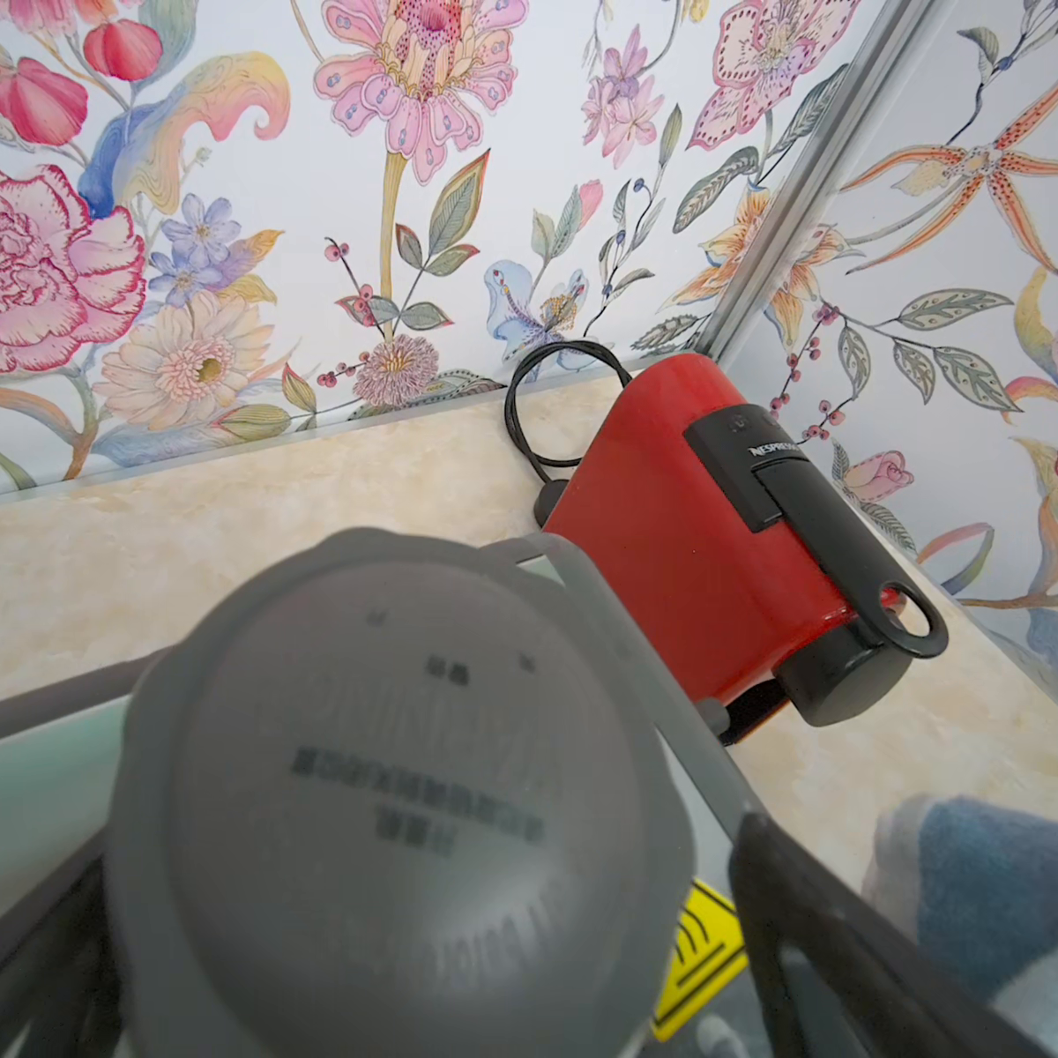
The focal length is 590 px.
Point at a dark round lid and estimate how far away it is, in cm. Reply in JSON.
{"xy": [401, 846], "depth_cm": 5.9}
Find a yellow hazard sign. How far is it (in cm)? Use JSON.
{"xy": [712, 960], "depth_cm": 10.4}
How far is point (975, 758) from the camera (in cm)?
46.7
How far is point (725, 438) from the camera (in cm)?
32.8
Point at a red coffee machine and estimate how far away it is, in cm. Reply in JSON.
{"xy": [760, 585], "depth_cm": 29.5}
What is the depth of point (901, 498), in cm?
66.4
